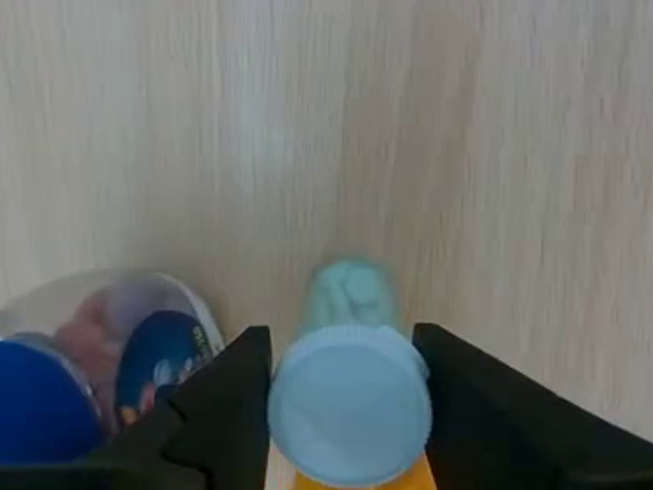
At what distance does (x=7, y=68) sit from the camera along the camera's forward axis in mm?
144

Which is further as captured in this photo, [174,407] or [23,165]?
[23,165]

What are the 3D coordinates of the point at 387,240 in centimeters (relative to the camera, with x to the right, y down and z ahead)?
(1.5, -0.1, 14.8)

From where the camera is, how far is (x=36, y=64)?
144 millimetres

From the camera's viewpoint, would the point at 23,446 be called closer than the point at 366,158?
Yes

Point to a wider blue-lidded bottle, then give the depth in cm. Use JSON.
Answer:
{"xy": [43, 416], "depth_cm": 8.0}

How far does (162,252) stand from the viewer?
0.152 meters

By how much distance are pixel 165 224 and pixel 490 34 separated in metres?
0.093

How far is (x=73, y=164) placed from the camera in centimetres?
14.9

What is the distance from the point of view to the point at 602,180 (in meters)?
0.141

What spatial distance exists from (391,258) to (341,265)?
0.042 ft

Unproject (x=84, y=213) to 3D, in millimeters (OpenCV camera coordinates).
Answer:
(-66, -8, 151)

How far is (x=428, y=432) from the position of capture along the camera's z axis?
0.314ft

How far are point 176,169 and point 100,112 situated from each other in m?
0.025

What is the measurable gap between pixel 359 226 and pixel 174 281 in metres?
0.049

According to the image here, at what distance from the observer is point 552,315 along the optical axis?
14.9 cm

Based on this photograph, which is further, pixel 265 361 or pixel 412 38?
pixel 412 38

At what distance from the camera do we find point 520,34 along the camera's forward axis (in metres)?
0.136
